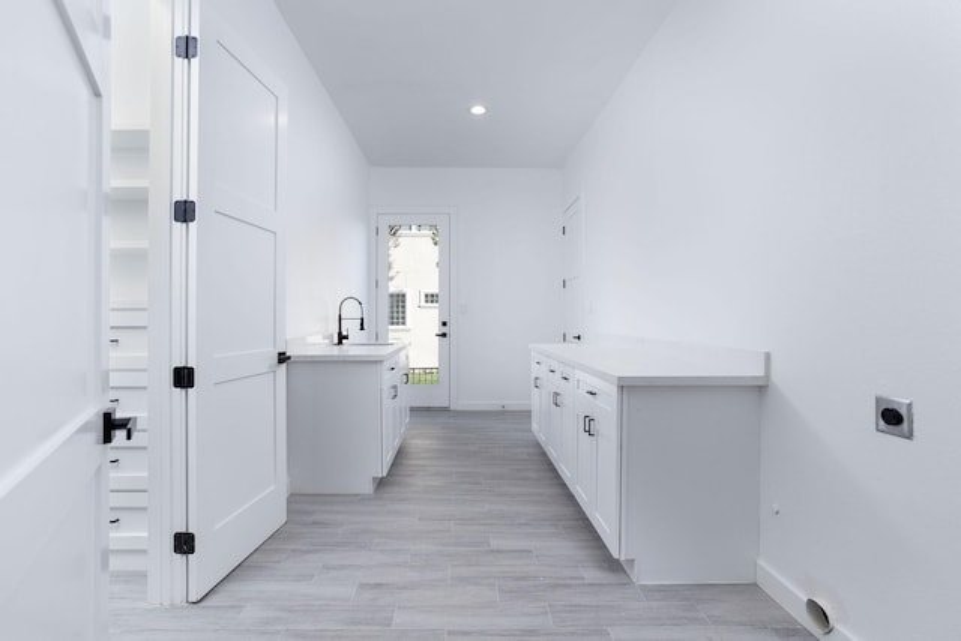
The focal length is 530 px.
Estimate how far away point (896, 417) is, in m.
1.41
